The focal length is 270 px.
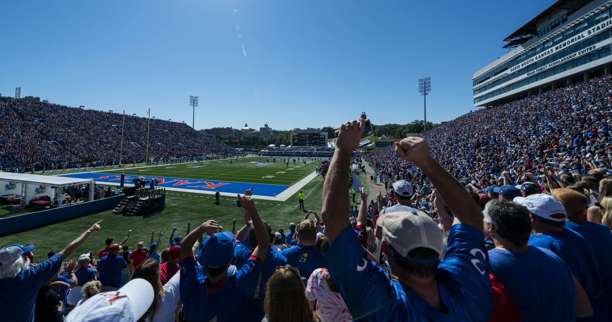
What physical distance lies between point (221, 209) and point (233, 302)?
52.2 ft

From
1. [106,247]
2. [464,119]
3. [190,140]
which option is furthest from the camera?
[190,140]

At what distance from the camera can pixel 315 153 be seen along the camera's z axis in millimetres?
78188

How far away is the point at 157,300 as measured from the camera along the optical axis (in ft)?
8.22

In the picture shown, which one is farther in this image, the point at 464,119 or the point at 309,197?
the point at 464,119

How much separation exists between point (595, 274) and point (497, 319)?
1546 mm

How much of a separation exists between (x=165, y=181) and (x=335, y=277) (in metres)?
30.8

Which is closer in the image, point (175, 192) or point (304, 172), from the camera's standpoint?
point (175, 192)

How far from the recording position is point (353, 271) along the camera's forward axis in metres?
1.25

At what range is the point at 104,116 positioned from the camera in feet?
193

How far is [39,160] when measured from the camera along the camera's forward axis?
36000 mm

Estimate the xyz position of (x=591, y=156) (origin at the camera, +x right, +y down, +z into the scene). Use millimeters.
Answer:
(11429, -165, 10680)

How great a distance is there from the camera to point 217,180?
94.9 feet

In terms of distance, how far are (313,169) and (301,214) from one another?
979 inches

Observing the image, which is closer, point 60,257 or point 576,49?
point 60,257

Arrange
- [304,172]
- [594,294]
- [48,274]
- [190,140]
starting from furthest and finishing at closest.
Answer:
[190,140]
[304,172]
[48,274]
[594,294]

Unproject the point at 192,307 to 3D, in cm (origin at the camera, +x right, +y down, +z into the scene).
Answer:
(-95, 123, 223)

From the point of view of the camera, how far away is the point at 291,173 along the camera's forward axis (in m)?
36.6

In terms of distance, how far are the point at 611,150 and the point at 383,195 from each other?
485 inches

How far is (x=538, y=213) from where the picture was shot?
229 centimetres

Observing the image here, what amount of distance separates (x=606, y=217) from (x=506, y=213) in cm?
241

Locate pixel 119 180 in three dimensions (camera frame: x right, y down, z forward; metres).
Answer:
(-19.48, 2.08, 27.84)

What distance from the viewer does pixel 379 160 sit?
137 ft
